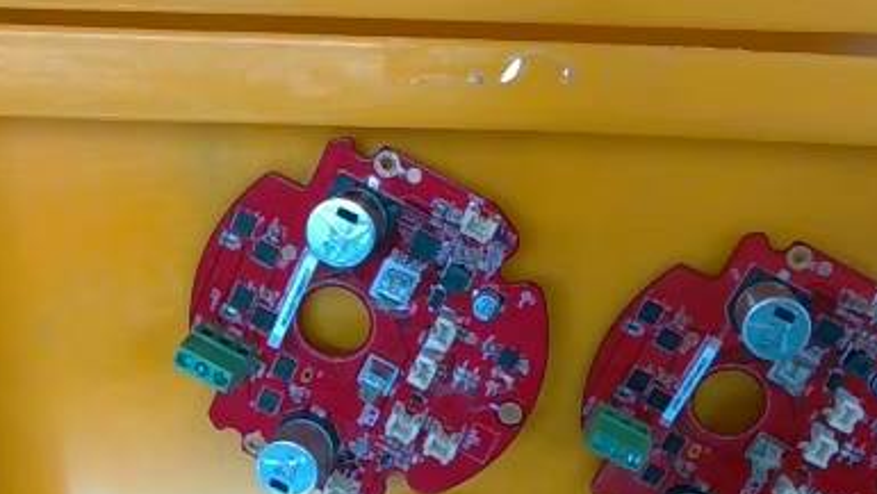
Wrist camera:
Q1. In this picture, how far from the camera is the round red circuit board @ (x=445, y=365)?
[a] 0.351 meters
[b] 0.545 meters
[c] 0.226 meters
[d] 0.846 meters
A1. c

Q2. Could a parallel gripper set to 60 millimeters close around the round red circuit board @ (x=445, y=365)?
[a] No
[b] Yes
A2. a

